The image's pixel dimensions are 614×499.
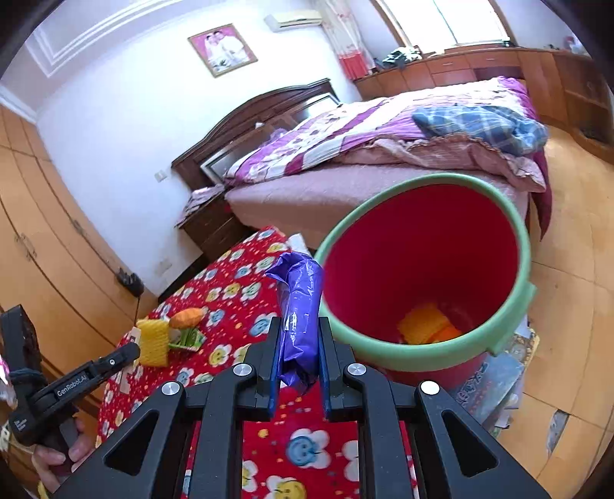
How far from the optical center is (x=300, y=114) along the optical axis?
221.5 centimetres

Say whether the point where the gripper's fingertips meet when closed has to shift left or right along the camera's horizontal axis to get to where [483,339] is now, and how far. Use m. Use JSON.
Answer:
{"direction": "right", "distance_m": 0.130}

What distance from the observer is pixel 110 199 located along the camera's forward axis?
1516 mm

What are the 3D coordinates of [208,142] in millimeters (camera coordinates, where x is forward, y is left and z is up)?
(1858, 852, 1100)

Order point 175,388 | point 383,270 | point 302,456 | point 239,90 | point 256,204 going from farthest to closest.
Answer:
point 239,90
point 256,204
point 383,270
point 302,456
point 175,388

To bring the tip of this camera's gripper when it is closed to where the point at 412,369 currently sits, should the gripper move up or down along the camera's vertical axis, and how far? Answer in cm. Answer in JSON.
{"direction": "down", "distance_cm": 4.3}

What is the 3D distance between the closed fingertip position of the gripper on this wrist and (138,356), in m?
0.190

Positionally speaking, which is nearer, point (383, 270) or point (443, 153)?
point (383, 270)

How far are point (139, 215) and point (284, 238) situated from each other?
75.12 inches

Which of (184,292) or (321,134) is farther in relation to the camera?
(321,134)

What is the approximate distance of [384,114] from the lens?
3.829 feet

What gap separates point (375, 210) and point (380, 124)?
0.985 m

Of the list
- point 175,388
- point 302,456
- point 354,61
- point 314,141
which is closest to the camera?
point 175,388

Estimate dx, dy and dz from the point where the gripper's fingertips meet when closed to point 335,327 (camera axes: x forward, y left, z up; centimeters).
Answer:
(6.4, -2.7, -1.8)

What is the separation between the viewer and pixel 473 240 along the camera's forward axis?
254 mm

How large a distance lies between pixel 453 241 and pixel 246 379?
32.7 centimetres

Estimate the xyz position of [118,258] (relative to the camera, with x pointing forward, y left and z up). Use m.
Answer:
(1.618, 1.602, 0.037)

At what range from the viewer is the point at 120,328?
0.975m

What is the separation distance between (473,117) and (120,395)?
992 mm

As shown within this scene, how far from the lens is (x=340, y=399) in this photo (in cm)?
6.4

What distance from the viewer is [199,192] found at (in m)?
1.790

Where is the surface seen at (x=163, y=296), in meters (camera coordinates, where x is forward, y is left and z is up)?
(1.970, 1.319, -0.318)

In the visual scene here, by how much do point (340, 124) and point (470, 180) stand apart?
159.1cm

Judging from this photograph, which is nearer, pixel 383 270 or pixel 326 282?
pixel 326 282

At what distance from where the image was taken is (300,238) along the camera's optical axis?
53.5cm

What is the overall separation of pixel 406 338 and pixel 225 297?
320 millimetres

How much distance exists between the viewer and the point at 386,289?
0.365 m
